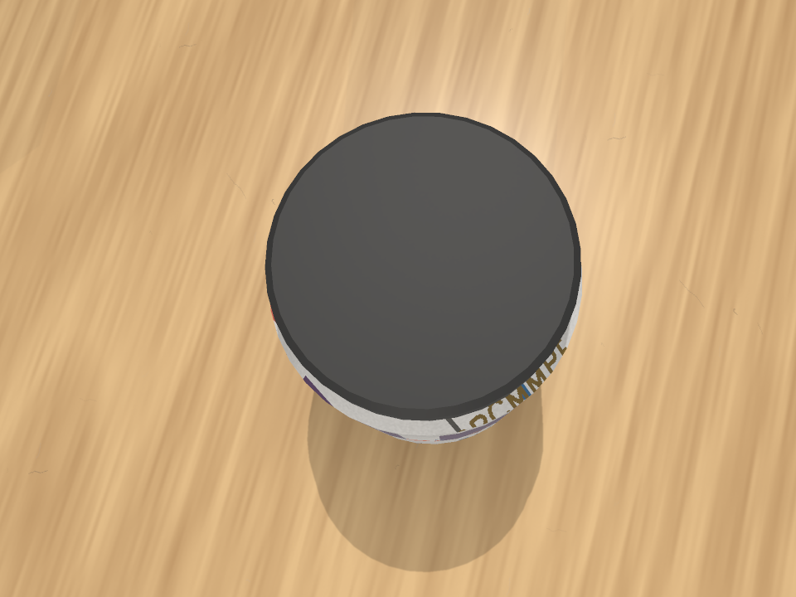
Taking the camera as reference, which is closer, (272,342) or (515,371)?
(515,371)

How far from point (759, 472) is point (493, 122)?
16.8 cm

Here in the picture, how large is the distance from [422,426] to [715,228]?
0.170 m

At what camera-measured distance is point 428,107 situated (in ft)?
1.031

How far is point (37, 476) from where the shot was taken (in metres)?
0.292

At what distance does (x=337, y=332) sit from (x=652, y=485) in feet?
0.521

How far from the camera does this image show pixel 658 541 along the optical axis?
10.74 inches

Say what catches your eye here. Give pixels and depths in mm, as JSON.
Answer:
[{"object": "jar", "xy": [424, 275], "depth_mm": 179}]

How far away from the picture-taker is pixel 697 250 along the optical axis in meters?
0.294

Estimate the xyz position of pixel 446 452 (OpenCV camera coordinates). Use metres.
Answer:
(0.018, 0.058, 0.284)

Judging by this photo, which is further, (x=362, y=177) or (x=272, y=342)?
(x=272, y=342)

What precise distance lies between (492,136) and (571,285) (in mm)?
42

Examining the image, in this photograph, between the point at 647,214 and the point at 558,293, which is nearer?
the point at 558,293

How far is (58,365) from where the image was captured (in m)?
0.301

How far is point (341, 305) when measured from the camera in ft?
0.586

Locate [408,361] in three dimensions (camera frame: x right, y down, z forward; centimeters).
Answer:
(0.2, 1.4, 17.5)

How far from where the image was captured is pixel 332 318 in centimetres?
17.8

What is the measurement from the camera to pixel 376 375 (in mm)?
175
